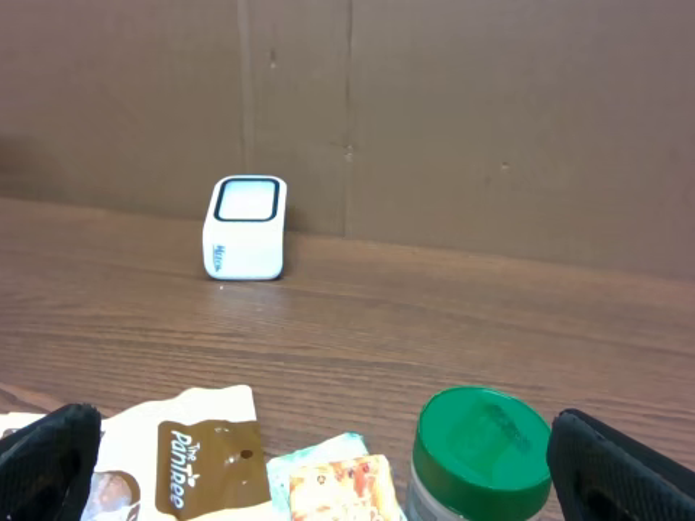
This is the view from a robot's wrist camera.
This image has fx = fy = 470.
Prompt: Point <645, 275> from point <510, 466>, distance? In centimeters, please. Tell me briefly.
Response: The estimated distance from point <510, 466> to point <645, 275> is 46.5 centimeters.

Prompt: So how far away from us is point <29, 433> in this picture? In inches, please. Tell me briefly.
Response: The z-distance from the camera to point <29, 433> is 2.9 inches.

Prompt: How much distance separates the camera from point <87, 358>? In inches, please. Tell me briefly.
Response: Looking through the camera, point <87, 358> is about 15.7 inches away.

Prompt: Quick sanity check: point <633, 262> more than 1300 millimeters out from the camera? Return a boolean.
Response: false

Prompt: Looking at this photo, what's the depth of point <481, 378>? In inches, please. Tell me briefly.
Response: The estimated depth of point <481, 378> from the camera is 15.5 inches.

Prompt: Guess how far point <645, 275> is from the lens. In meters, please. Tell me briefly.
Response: Along the camera's viewing axis, point <645, 275> is 0.575 meters out.

